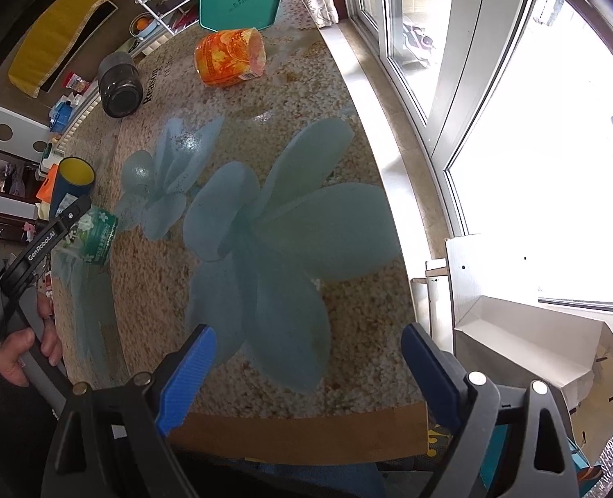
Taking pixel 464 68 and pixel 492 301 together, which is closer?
pixel 492 301

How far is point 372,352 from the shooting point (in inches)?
6.40

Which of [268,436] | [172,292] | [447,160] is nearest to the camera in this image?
[268,436]

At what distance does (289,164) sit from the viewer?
0.636ft

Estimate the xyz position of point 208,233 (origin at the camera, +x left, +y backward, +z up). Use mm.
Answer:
(85, -207, 14)

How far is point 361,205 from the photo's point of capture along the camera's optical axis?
176 mm

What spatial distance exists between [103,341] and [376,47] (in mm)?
1440

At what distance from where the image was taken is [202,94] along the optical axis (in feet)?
0.77

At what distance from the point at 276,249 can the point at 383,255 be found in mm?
79

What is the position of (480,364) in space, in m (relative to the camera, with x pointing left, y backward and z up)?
(-0.220, -0.236, -0.145)

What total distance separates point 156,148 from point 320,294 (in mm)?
251

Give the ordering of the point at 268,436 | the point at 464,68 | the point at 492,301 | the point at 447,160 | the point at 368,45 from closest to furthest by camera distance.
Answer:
the point at 268,436 → the point at 492,301 → the point at 464,68 → the point at 447,160 → the point at 368,45

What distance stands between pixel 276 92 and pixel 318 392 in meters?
0.26

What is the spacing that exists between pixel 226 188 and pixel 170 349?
16.5 centimetres

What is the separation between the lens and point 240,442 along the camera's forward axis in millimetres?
180

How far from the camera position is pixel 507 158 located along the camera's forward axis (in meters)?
0.38

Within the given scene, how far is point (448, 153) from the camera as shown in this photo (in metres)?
0.64

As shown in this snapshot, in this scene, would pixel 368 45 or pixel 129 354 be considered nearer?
pixel 129 354

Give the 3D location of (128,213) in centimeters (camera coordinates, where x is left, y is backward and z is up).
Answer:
(21.5, -24.6, 4.5)

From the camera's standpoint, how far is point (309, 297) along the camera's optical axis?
17.9 cm

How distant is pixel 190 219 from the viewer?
0.21 m

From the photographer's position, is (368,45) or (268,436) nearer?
(268,436)

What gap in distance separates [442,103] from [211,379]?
78.4 centimetres
